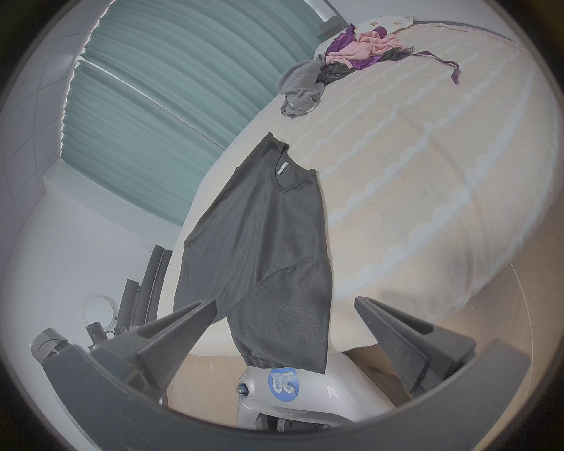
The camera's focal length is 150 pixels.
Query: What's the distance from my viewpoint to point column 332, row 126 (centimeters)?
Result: Looks like 25.9 centimeters.
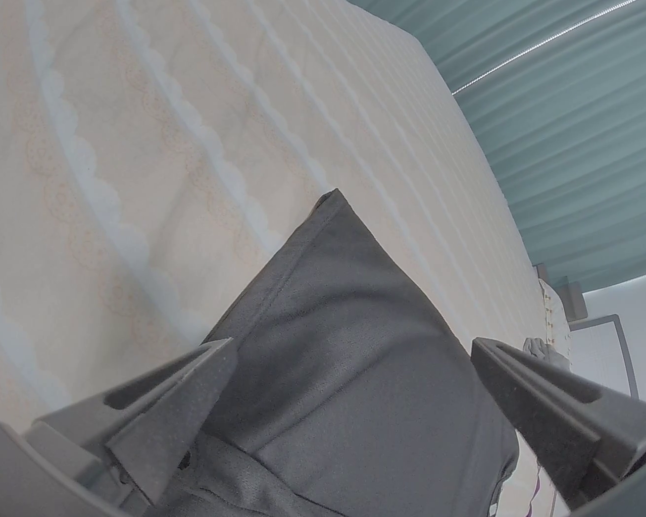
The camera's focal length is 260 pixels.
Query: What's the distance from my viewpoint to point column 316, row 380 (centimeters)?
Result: Looks like 16.9 centimeters.
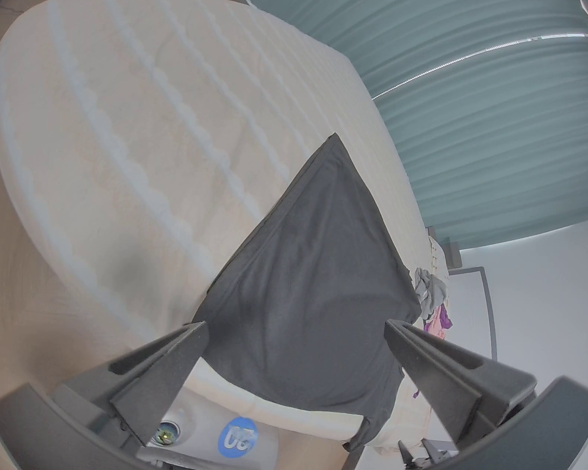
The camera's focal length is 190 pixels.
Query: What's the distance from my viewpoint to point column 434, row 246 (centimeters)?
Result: Looks like 137.6 centimeters.
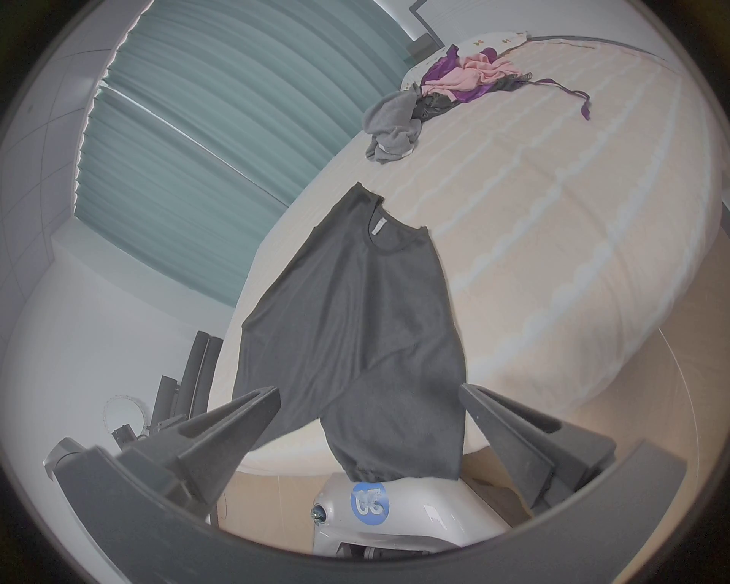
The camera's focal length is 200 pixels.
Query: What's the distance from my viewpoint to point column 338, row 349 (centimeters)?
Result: Looks like 24.6 centimeters.
